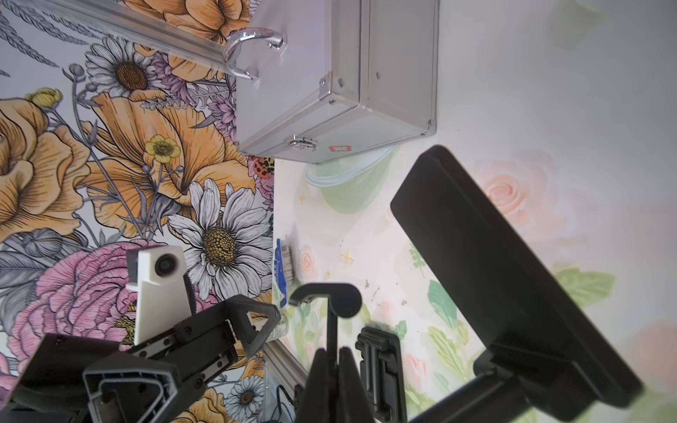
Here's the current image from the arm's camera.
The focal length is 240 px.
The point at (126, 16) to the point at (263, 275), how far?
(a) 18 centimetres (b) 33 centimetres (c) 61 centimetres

c

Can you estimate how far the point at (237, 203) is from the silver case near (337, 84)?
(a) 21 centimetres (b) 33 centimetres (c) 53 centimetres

c

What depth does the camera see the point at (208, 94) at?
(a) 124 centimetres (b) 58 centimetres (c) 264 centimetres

b

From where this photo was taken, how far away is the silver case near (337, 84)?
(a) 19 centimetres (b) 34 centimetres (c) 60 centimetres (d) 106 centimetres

a

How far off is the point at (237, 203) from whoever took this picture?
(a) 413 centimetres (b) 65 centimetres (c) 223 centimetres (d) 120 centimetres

b

